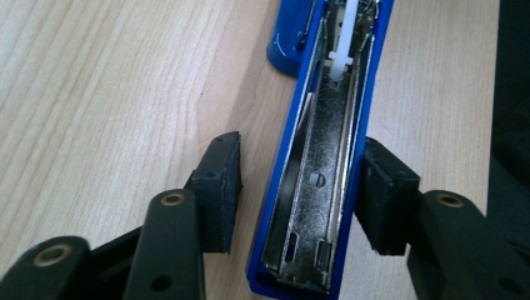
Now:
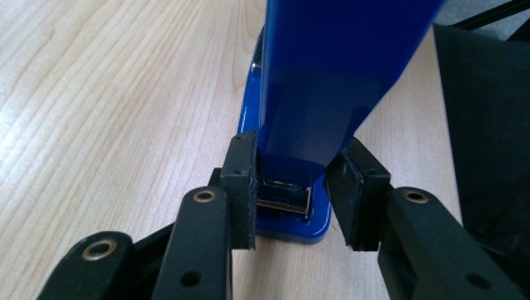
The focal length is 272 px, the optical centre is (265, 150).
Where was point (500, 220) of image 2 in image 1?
[503, 124]
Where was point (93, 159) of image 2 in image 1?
out of view
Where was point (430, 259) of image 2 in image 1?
on the gripper
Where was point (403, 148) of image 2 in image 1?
[450, 18]
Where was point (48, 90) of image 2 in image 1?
out of view
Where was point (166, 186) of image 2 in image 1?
[205, 24]
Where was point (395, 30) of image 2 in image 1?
out of view
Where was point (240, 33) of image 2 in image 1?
out of view
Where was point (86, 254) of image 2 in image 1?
on the gripper
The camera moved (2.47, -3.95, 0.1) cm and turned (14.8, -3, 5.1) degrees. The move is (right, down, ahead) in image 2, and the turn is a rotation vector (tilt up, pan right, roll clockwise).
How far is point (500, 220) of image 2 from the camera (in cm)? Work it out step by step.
In image 1: (503, 124)
Lens distortion: small
Corrected for the turn = (503, 124) rotated by (-14.8, 3, -5.1) degrees = (529, 172)
Shift in y = 172 - 220 = -48 px
Pixels from centre = 172 - 150 = 22 px
Depth = (focal length * move down - pixels from centre * move ahead) / shift = (272 * (-3.95) - 22 * 0.1) / (-48) = (-1074.4 - 2.2) / (-48) = -1076.6 / (-48) = 22.4 cm
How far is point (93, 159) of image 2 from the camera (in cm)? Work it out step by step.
In image 1: out of view, so can't triangulate
Depth ≈ 13.8 cm
